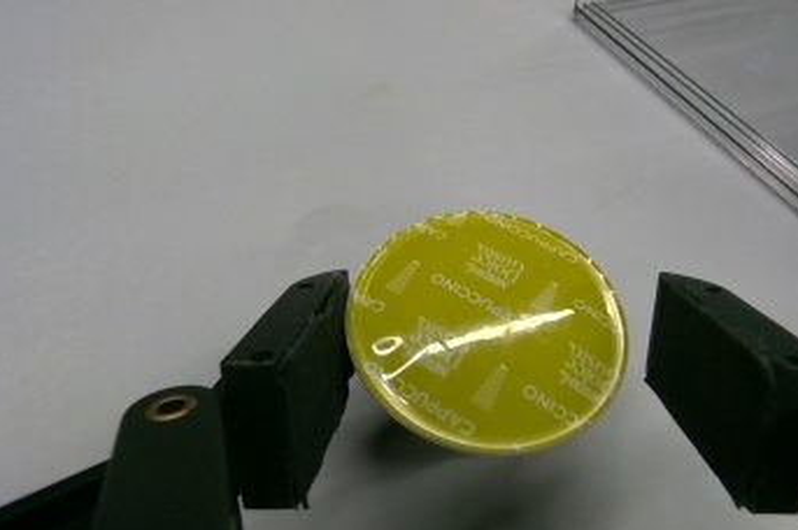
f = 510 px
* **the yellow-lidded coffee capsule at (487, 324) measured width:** 2.3 inches
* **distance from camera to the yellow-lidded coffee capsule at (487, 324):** 4.1 inches
